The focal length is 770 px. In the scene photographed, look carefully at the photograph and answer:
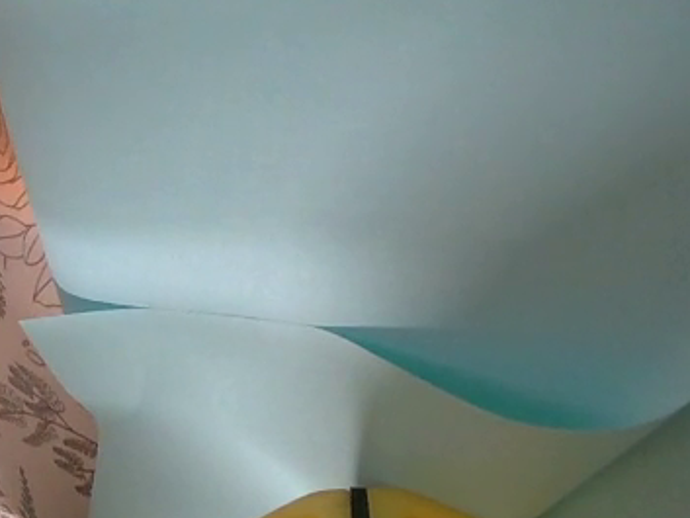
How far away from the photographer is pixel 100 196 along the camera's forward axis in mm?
112

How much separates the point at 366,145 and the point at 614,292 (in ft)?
0.093

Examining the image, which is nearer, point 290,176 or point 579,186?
point 579,186

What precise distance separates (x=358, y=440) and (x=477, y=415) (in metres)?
0.019

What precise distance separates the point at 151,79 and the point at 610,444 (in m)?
0.067

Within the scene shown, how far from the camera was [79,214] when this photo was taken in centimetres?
11.7

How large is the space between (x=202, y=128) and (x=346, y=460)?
4.5 cm

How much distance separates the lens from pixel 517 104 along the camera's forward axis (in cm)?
6.5

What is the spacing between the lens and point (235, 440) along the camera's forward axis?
109 millimetres

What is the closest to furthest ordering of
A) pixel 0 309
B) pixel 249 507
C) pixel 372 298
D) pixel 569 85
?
pixel 569 85, pixel 372 298, pixel 249 507, pixel 0 309

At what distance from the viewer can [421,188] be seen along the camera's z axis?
0.247 ft

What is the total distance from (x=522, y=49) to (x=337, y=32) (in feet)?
0.067

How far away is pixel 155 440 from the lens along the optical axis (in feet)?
0.404

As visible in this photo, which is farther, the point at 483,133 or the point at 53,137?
the point at 53,137

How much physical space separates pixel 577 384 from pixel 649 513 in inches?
0.53

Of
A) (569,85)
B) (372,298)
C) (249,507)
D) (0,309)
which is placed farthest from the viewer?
(0,309)

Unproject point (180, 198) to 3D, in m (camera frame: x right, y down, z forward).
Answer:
(-0.021, -0.008, 0.100)

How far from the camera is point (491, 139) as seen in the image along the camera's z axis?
0.224 ft

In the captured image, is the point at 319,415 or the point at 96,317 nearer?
the point at 319,415

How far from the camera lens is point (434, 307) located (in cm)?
8.0

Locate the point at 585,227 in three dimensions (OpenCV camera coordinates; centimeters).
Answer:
(2.1, -0.3, 6.5)

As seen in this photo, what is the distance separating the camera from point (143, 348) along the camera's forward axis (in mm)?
117

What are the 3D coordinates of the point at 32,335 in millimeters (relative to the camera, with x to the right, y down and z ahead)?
(-55, 13, 135)
